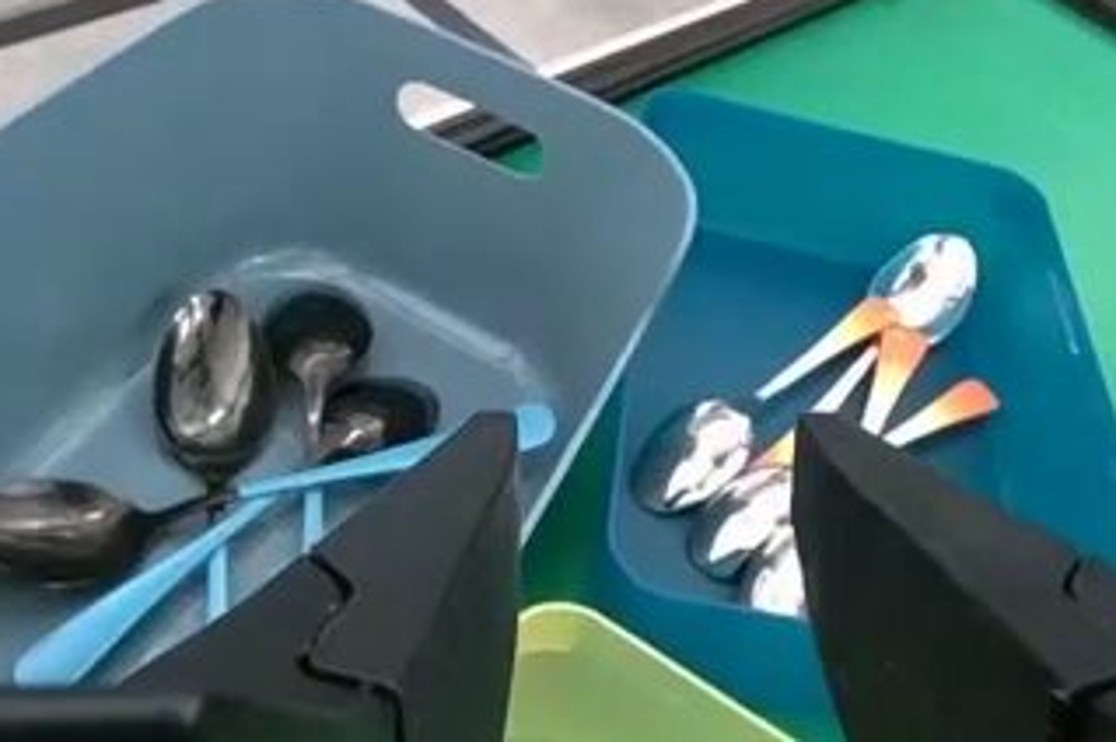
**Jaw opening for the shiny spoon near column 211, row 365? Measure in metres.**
0.039 m or so.

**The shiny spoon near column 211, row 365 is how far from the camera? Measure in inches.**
Estimated at 15.3 in.

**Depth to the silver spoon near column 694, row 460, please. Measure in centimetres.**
Close to 42.9 cm.

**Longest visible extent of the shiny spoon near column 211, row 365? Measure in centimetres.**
Around 6.8 cm, longest side.

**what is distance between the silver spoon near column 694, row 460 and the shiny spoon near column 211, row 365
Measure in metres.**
Close to 0.179 m.

